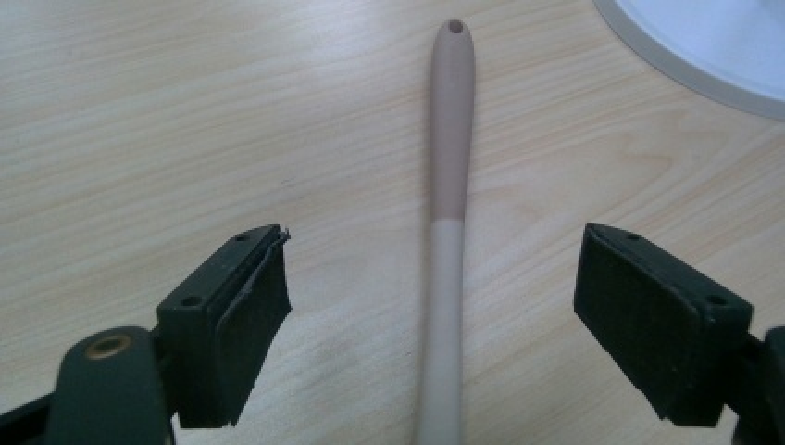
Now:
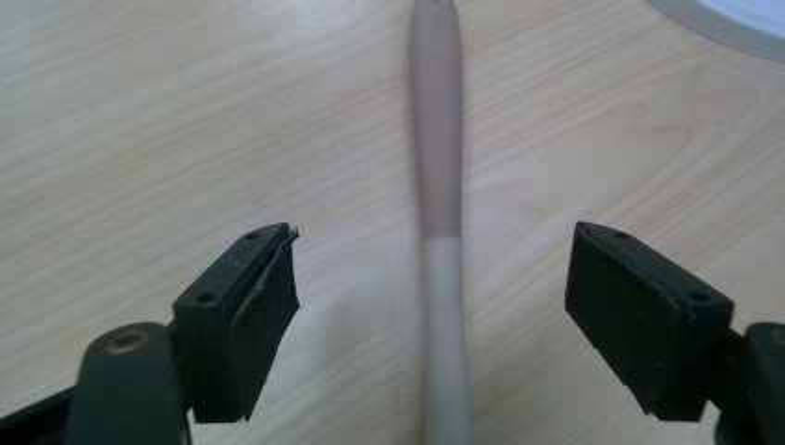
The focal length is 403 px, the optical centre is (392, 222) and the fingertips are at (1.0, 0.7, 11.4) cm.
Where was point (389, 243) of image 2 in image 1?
[399, 226]
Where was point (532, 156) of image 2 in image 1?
[530, 168]
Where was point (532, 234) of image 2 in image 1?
[526, 232]
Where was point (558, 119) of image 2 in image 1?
[554, 140]
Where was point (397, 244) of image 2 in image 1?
[406, 227]
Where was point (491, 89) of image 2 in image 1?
[497, 110]
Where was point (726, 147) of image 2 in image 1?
[702, 176]
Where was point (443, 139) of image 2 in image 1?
[454, 144]
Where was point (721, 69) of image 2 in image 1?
[698, 113]
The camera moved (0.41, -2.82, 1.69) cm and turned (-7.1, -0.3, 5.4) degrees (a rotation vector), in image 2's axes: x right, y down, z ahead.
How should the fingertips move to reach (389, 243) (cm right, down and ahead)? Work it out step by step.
In image 1: (399, 226)
Lens distortion: small
Corrected for the turn = (399, 226) rotated by (7.1, 0.3, -5.4) degrees = (399, 175)
Shift in y = 175 - 243 = -68 px
Pixels from centre = 175 - 222 = -47 px
Depth = (focal length * move down - pixels from centre * move ahead) / shift = (403 * (-2.82) - (-47) * 1.69) / (-68) = (-1136.46 - (-79.43)) / (-68) = -1057.03 / (-68) = 15.5 cm
Right of the camera = (x - centre x) * depth / focal length = (389 - 392) * 15.5 / 403 = -0.1 cm
Down from the camera = (y - centre y) * depth / focal length = (243 - 222) * 15.5 / 403 = 0.8 cm
From the fingertips = (right, down, depth) - fingertips = (-0.1, 0.8, 15.5) - (1.0, 0.7, 11.4) = (-1.1, 0.1, 4.1) cm
Between the fingers? no
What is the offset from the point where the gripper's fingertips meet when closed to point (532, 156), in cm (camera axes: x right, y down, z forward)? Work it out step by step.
In image 1: (530, 168)
Lens distortion: small
Corrected for the turn = (530, 168) rotated by (7.1, 0.3, -5.4) degrees = (528, 103)
Shift in y = 103 - 156 = -53 px
Pixels from centre = 103 - 222 = -119 px
Depth = (focal length * move down - pixels from centre * move ahead) / shift = (403 * (-2.82) - (-119) * 1.69) / (-53) = (-1136.46 - (-201.11)) / (-53) = -935.35 / (-53) = 17.6 cm
Right of the camera = (x - centre x) * depth / focal length = (532 - 392) * 17.6 / 403 = 6.1 cm
Down from the camera = (y - centre y) * depth / focal length = (156 - 222) * 17.6 / 403 = -2.9 cm
From the fingertips = (right, down, depth) - fingertips = (6.1, -2.9, 17.6) - (1.0, 0.7, 11.4) = (5.1, -3.6, 6.2) cm
Between the fingers? no
